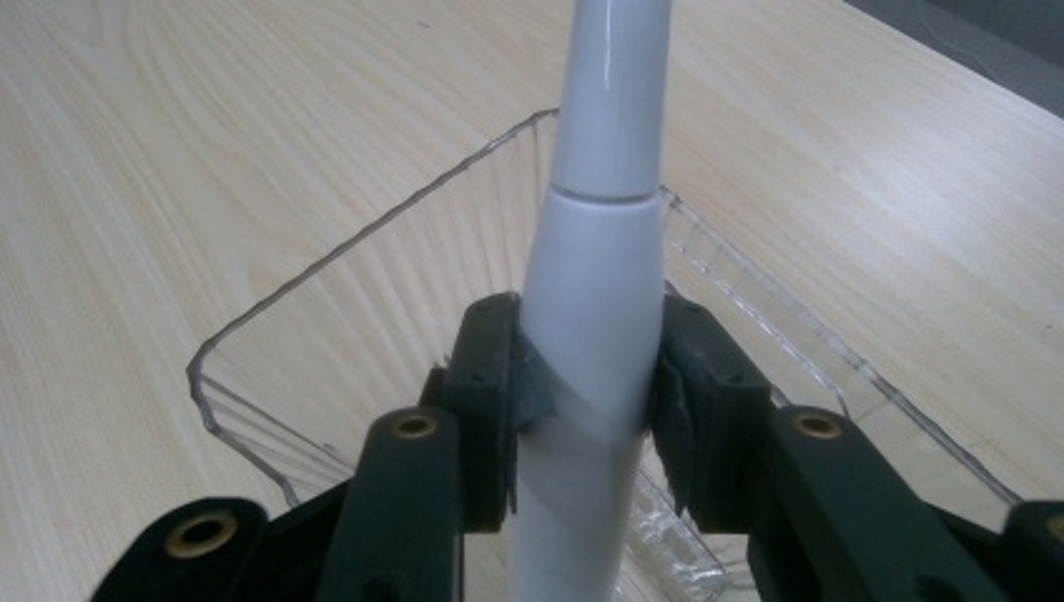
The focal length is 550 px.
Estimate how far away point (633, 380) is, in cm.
8.8
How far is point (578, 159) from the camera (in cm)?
7.8
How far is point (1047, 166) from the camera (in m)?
0.257
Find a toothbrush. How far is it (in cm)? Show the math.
Pixel: (593, 297)
Endpoints: (523, 297), (661, 304)
Size in the image = √((661 - 523)² + (304 - 297)²) = 138 px
True size ≈ 2.2 cm
Depth = focal length × true size / size in the image = 550 × 2.2 / 138 = 8.8 cm
